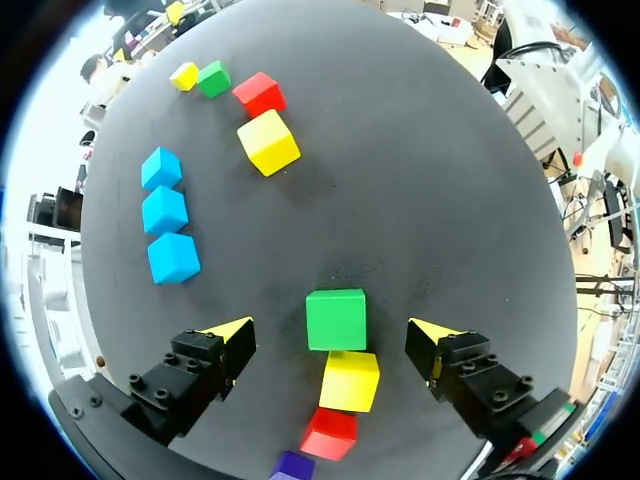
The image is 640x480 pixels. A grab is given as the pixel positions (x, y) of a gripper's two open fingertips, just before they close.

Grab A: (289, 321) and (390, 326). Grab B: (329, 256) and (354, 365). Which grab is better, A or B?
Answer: A

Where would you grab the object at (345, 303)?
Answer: [[296, 315], [382, 312]]

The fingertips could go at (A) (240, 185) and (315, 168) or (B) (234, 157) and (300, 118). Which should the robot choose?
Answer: B

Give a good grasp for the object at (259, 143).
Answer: [[243, 167], [304, 130]]

